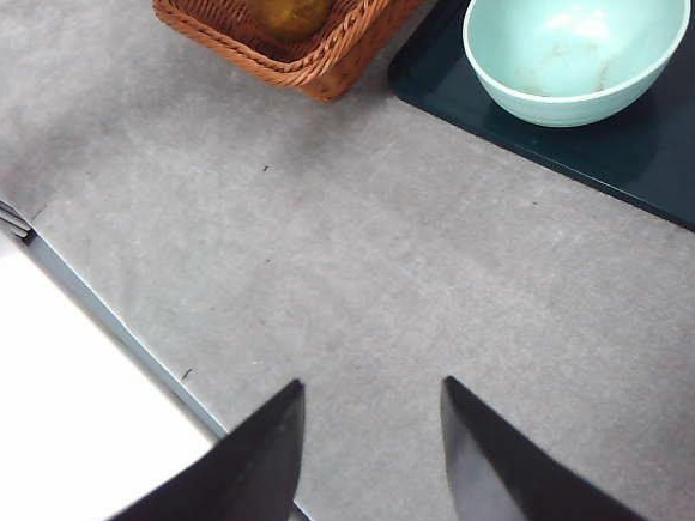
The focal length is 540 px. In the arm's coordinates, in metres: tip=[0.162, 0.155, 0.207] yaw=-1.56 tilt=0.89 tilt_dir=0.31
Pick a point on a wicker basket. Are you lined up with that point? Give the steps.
Wicker basket: pixel (207, 11)
Where the gripper would land if it went straight down: (490, 479)
Gap right in the picture ~ -0.192 m
Gap up in the picture ~ 0.361 m
Picture right, in the arm's axes = (cos(yaw), sin(yaw)) = (cos(-1.56), sin(-1.56)) = (0.011, -1.000)
Picture up, in the arm's axes = (-sin(yaw), cos(yaw)) = (1.000, 0.011)
Move = gap right * picture right + gap up * picture up = -0.192 * (0.011, -1.000) + 0.361 * (1.000, 0.011) = (0.359, 0.196) m
New position = tip + move = (0.162, 0.155) + (0.359, 0.196) = (0.521, 0.351) m
Distance to move = sqrt(0.359**2 + 0.196**2) = 0.409 m
Lined up (within 0.02 m)? 0.409 >= 0.02, so no
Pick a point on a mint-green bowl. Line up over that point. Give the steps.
Mint-green bowl: pixel (564, 52)
Where the gripper would land if it went straight down: (490, 479)
Gap right in the picture ~ 0.074 m
Gap up in the picture ~ 0.259 m
Picture right, in the arm's axes = (cos(yaw), sin(yaw)) = (cos(-1.56), sin(-1.56)) = (0.011, -1.000)
Picture up, in the arm's axes = (-sin(yaw), cos(yaw)) = (1.000, 0.011)
Move = gap right * picture right + gap up * picture up = 0.074 * (0.011, -1.000) + 0.259 * (1.000, 0.011) = (0.260, -0.071) m
New position = tip + move = (0.162, 0.155) + (0.260, -0.071) = (0.422, 0.084) m
Distance to move = sqrt(0.260**2 + (-0.071)**2) = 0.270 m
Lined up already (within 0.02 m)? 0.270 >= 0.02, so no
